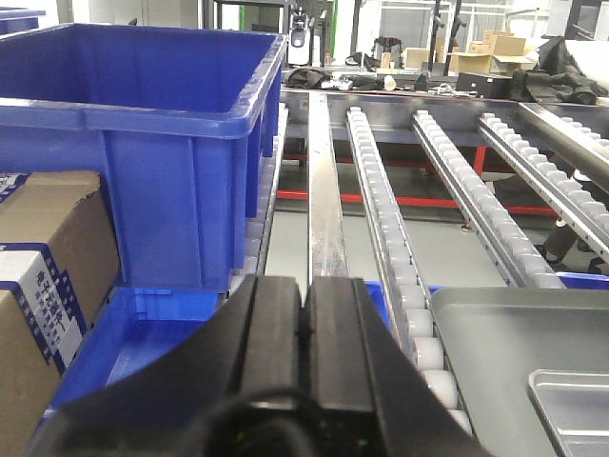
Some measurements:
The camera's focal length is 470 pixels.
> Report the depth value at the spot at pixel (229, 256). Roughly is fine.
0.43 metres.
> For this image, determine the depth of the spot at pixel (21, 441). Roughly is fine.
0.29 metres.
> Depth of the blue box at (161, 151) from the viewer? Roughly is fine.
0.36 metres.
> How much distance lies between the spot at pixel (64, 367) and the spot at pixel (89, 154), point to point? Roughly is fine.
0.15 metres.
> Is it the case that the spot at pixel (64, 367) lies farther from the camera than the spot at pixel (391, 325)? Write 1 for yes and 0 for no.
0
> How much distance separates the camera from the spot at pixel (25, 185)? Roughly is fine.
0.35 metres.
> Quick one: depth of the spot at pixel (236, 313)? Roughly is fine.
0.10 metres.
